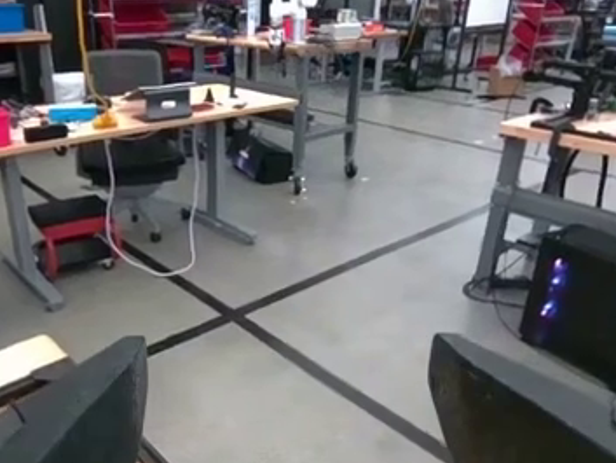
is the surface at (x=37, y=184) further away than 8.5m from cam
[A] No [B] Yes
A
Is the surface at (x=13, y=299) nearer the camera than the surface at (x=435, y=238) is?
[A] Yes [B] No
A
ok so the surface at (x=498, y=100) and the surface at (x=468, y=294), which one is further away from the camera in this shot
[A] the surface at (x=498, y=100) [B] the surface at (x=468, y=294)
A
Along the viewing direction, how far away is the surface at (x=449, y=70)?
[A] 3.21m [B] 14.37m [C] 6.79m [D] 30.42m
C
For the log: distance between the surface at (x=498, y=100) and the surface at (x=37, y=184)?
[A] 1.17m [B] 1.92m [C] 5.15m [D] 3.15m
C
